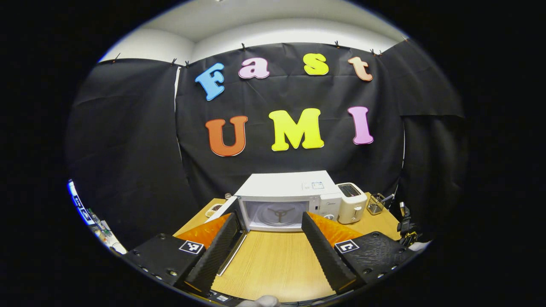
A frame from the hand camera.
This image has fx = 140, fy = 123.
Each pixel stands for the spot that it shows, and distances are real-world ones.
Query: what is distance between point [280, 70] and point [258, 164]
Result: 74.9cm.
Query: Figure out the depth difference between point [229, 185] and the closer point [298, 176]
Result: 27.4cm.
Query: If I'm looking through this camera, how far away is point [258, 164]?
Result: 87.2cm.
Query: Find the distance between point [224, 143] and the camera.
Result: 86.2cm.
